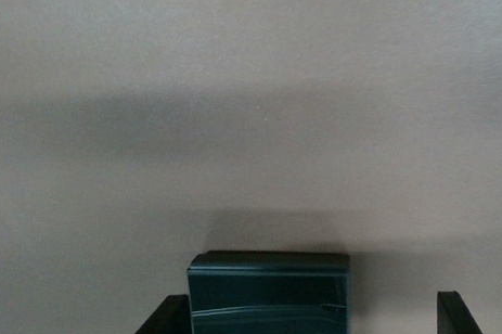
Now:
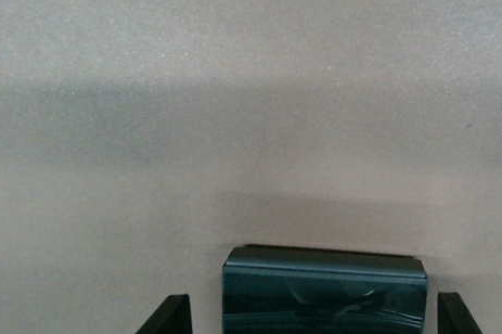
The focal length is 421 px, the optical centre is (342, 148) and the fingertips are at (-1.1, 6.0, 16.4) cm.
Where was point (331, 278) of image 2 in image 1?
[276, 275]
